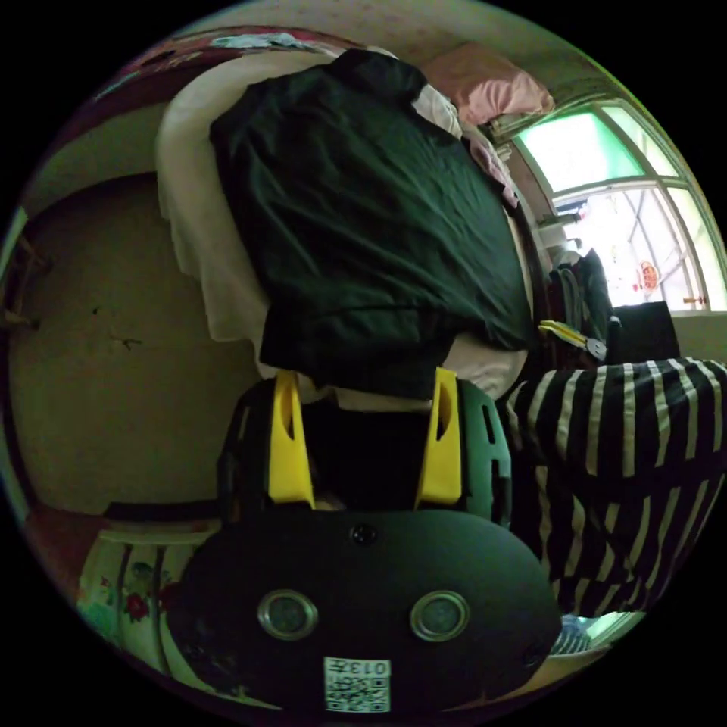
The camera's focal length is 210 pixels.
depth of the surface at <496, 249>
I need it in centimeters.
41.8cm.
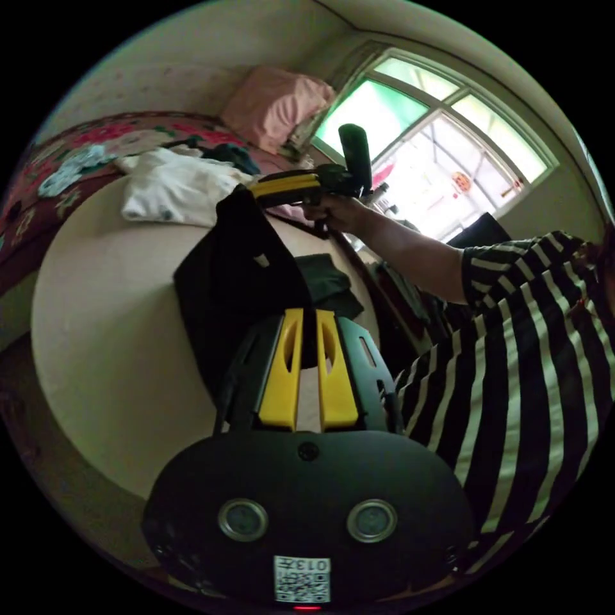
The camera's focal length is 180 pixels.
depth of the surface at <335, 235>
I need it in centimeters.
83.3cm.
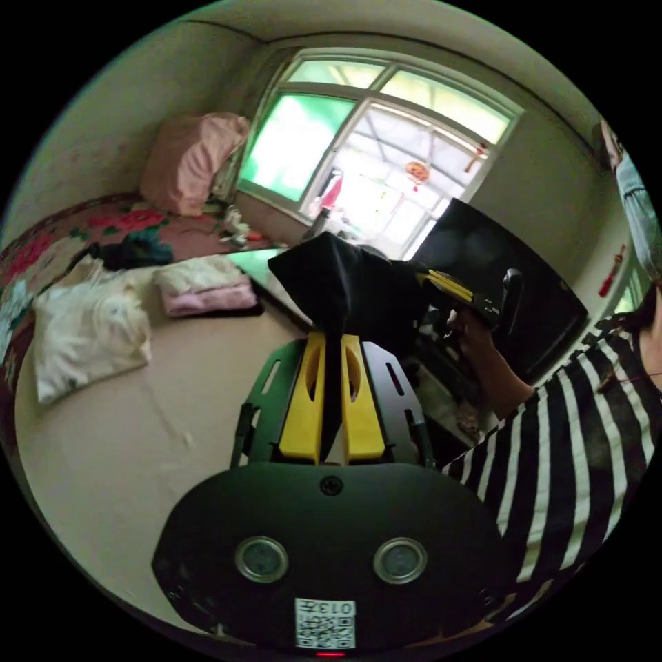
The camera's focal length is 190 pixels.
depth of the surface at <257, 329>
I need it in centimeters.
66.8cm.
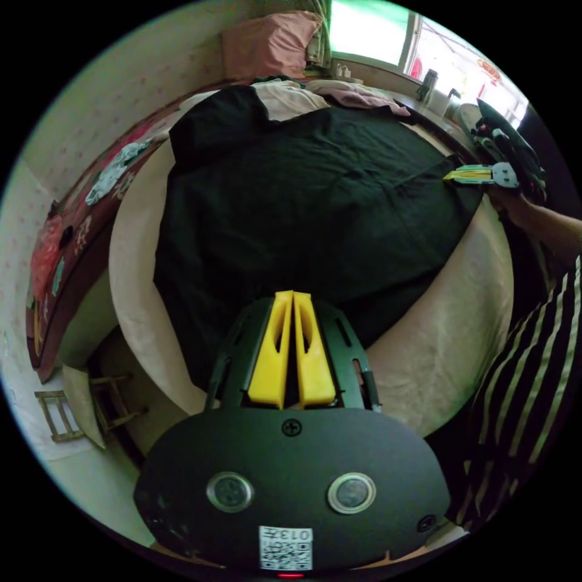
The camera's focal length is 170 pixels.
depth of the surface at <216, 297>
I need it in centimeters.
18.8cm.
